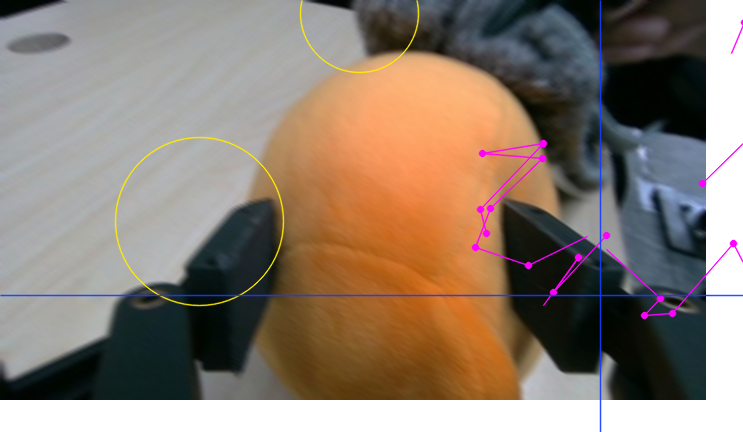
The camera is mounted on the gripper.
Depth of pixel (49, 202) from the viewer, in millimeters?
209 millimeters
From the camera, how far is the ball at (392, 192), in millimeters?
80 millimeters
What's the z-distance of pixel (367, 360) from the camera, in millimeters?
76 millimeters
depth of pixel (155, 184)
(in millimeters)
224 millimeters
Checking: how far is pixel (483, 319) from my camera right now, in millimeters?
77 millimeters
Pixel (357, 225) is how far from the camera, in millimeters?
81 millimeters
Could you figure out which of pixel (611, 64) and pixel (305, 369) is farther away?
Pixel (611, 64)
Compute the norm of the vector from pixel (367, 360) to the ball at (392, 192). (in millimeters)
36 millimeters
